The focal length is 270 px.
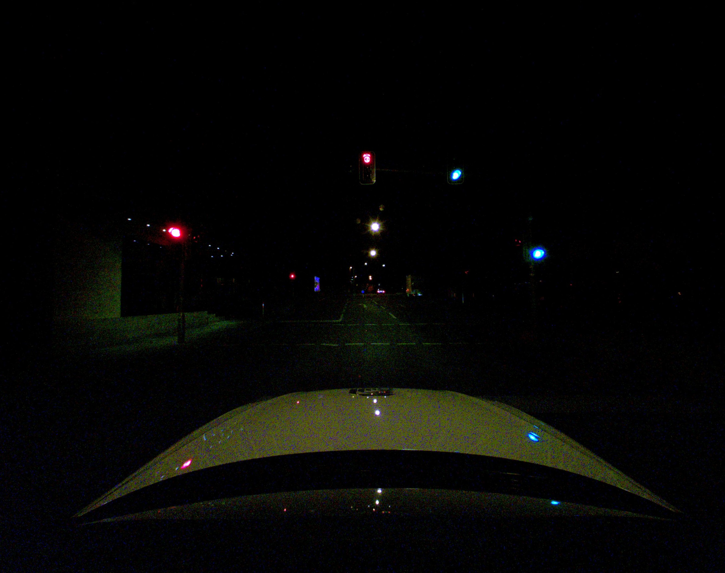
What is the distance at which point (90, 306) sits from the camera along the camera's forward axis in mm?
6527

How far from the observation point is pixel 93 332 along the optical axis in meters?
6.59

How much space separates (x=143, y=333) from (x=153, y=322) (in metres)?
0.42

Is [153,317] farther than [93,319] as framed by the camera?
Yes

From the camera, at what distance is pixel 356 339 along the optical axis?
807cm

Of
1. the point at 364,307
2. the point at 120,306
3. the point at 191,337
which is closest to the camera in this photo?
the point at 120,306

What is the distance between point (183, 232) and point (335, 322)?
654 cm

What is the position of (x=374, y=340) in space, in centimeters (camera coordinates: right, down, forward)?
(21, 157, 785)

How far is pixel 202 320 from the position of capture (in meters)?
10.8

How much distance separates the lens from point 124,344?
23.5 feet

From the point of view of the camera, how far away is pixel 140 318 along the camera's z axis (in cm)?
796

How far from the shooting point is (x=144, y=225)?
7.17 metres

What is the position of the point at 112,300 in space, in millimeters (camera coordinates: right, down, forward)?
(-6682, 398, 7119)

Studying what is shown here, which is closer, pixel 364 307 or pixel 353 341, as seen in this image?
pixel 353 341

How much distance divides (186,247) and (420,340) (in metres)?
7.25

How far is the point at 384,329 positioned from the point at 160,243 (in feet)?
26.2

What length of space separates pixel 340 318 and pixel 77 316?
914 cm

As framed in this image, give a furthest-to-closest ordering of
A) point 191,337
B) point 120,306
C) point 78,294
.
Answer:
point 191,337, point 120,306, point 78,294

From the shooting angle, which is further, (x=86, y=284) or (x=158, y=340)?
(x=158, y=340)

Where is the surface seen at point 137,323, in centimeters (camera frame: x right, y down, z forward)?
(-666, 109, 784)

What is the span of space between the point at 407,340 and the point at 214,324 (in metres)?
7.97

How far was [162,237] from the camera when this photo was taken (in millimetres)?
8677

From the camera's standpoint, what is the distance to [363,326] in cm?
1081
